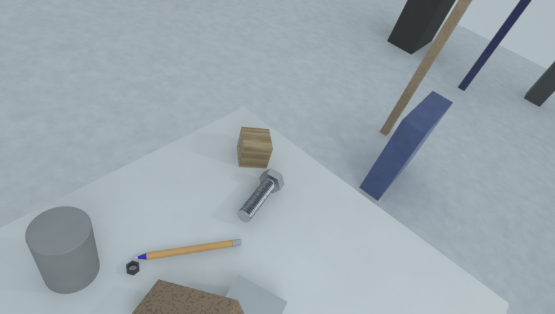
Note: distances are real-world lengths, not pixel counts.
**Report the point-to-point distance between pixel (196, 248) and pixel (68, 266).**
About 134 millimetres

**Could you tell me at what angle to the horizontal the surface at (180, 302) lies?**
About 31 degrees

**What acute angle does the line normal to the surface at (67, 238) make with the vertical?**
About 0 degrees

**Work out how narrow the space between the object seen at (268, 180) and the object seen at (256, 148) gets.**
About 22 millimetres

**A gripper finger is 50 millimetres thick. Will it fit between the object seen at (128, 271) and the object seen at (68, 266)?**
No

